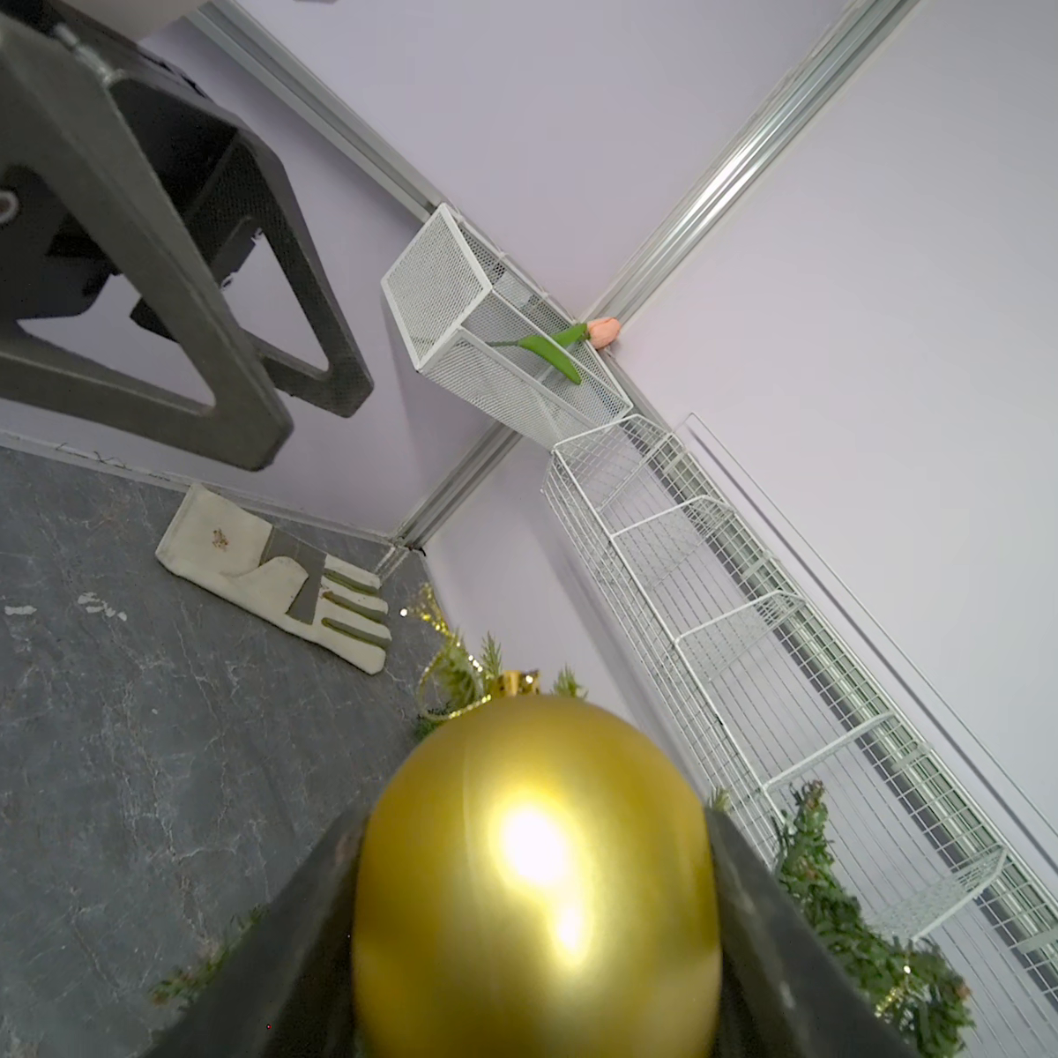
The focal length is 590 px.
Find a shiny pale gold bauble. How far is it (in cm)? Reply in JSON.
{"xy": [532, 890], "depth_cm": 6.7}
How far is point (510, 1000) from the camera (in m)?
0.062
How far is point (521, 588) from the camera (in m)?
0.785
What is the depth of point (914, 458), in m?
0.535
